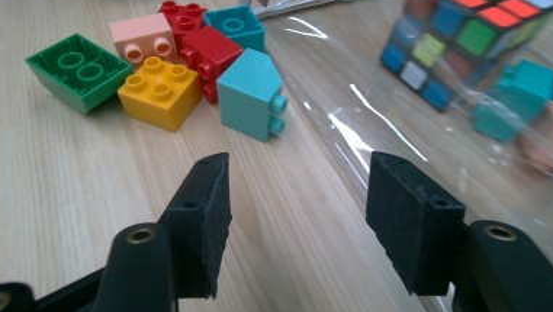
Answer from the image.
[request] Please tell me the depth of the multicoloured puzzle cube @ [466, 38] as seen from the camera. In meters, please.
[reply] 0.161 meters, roughly.
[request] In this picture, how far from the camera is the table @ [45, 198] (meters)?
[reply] Depth: 0.145 meters.
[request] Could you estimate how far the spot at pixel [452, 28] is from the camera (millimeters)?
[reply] 165 millimeters or so.
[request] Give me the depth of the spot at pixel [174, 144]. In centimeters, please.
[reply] 16.8 centimeters, roughly.
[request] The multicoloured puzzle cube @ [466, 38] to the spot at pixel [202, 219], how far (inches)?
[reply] About 6.4 inches apart.
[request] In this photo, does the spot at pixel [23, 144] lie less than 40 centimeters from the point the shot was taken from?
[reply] Yes
